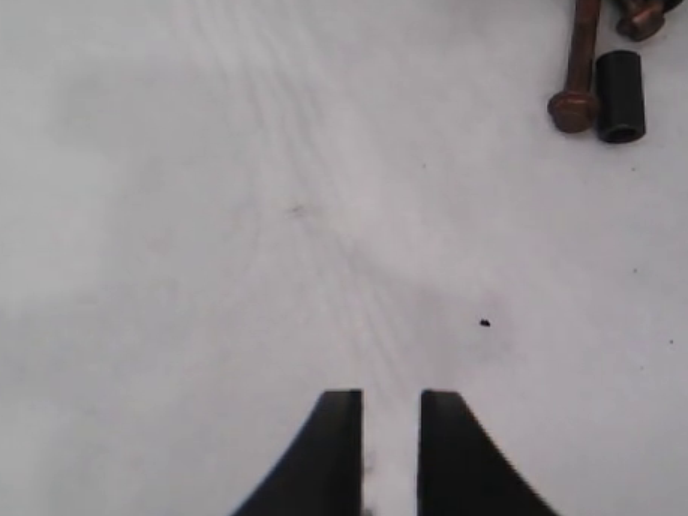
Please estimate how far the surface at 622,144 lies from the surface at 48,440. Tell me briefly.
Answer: Close to 24.9 centimeters.
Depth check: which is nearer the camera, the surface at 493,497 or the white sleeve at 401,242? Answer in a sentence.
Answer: I'd need a view that shows the white sleeve, and this one doesn't.
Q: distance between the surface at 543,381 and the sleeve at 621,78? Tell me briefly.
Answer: Around 13.0 centimeters, point to point.
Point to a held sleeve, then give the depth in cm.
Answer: I can't find the held sleeve in this picture.
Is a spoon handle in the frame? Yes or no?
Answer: No.
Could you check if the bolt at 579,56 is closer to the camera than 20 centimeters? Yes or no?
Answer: No.
